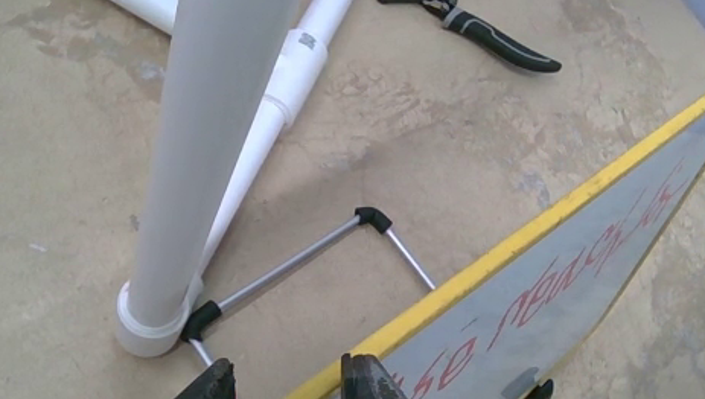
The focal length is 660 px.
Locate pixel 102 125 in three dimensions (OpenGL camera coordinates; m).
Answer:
(-0.149, 0.044, -0.390)

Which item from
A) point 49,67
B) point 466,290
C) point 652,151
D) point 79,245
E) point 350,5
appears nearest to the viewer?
point 466,290

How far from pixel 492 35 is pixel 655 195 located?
0.290 m

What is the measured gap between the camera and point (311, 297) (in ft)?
1.272

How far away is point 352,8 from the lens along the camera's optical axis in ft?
1.697

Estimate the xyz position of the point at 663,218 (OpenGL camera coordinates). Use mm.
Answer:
(157, -10, -334)

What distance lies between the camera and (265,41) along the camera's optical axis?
14.7 centimetres

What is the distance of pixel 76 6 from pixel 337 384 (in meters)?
0.363

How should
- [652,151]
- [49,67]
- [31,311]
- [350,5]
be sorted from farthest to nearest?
[350,5], [49,67], [31,311], [652,151]

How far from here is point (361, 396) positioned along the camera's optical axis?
11.5 centimetres

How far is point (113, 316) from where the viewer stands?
340 mm

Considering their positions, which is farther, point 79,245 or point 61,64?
point 61,64

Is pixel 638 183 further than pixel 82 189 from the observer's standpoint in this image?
No

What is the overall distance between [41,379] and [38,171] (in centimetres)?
11.8

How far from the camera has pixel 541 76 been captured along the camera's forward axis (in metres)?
0.567

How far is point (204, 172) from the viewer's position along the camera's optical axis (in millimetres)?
186

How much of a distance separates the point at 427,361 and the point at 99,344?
210 millimetres

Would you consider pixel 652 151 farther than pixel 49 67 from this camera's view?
No

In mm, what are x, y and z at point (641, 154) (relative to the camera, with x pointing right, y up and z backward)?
(98, 15, -227)

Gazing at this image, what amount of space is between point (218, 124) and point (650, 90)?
0.554 m

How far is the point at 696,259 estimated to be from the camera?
0.540 metres

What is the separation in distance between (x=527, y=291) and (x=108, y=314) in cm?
22.3

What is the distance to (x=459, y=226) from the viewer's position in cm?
45.8
